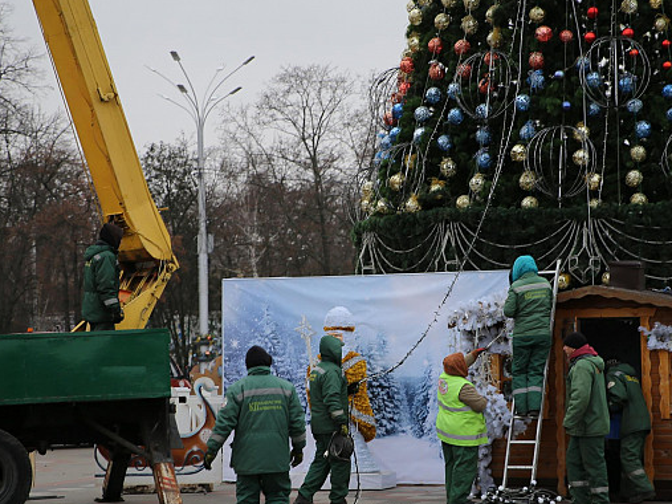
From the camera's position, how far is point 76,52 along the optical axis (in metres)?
15.7

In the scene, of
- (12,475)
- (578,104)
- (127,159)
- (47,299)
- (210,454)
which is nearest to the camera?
(210,454)

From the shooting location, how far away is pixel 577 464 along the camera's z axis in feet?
45.4

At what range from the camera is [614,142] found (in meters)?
22.2

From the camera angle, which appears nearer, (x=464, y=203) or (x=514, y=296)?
(x=514, y=296)

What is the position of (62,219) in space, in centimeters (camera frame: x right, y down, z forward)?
(-852, -101, 3964)

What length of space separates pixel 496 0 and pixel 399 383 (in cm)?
876

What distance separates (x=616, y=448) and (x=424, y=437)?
292 cm

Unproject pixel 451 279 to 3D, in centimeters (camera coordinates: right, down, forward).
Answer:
(158, 37, 1733)

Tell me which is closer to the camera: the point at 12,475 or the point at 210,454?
the point at 210,454

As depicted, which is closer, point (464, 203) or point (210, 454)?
point (210, 454)

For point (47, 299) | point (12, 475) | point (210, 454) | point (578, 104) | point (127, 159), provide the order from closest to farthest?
point (210, 454) → point (12, 475) → point (127, 159) → point (578, 104) → point (47, 299)

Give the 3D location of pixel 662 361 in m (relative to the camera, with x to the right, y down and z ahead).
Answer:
(3.82, 1.28, 14.71)

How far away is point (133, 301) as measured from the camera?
1627 cm

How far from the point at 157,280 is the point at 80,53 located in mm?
3035

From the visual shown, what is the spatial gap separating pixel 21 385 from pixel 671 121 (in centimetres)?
1277

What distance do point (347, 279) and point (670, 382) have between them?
16.6 ft

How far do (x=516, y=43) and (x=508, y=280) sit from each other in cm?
724

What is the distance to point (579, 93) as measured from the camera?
72.9ft

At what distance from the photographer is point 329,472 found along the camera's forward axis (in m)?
15.0

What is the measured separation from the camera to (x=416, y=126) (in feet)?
77.8

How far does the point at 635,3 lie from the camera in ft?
71.9

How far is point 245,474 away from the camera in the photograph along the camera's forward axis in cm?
1059
